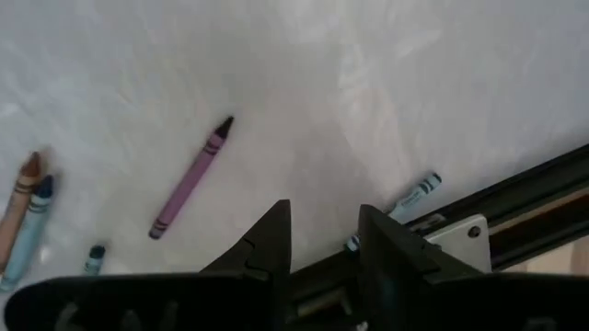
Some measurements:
Input: I'd like the distance from the camera to the single purple crayon at column 191, row 176. (in inches) Answer in a sentence.
Output: The single purple crayon at column 191, row 176 has a depth from the camera of 7.0 inches.
Input: Would you say point column 383, row 315 is behind point column 554, row 199, depth-wise, from the camera's view? Answer yes or no.
Output: No.
Input: Tell me the distance from the viewpoint to the teal crayon at column 405, row 199. (in inches) Answer in a sentence.
Output: Seen from the camera, the teal crayon at column 405, row 199 lies at a depth of 8.3 inches.
Input: Given point column 486, row 254 and point column 73, row 110, return the one closer to the camera. Answer in a sentence.
Output: Between point column 486, row 254 and point column 73, row 110, the one closer to the camera is point column 73, row 110.
Input: How much distance separates the camera from point column 323, row 172? (in inches) Answer in a sentence.
Output: The depth at point column 323, row 172 is 7.6 inches.
